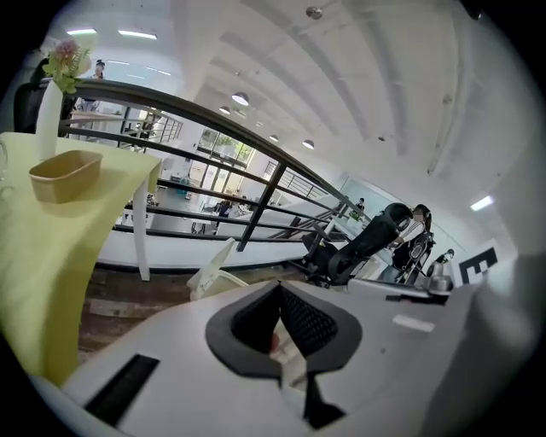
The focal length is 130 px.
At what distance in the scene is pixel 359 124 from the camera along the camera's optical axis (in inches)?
127.36

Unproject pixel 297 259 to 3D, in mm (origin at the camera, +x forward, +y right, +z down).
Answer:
(1549, 287, 530)

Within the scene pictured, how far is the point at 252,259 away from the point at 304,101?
17.093ft

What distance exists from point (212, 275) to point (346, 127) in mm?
5717

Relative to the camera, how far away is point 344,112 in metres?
3.12

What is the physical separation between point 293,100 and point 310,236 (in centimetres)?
509.5

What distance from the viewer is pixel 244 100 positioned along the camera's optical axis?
9.067ft

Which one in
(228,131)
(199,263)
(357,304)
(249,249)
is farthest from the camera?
(249,249)

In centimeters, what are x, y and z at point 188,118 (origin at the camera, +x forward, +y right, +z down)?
(43.9, -39.1, -45.6)

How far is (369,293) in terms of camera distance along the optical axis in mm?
126

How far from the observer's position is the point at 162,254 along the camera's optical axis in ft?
2.34

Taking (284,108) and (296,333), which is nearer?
(296,333)

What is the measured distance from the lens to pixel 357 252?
0.94 metres

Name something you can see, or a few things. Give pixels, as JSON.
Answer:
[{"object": "raised lid", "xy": [213, 266]}]

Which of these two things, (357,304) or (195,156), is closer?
(357,304)

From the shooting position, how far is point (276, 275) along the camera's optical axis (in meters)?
1.25

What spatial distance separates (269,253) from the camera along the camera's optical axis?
134.8 cm

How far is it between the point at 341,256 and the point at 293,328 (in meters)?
1.03
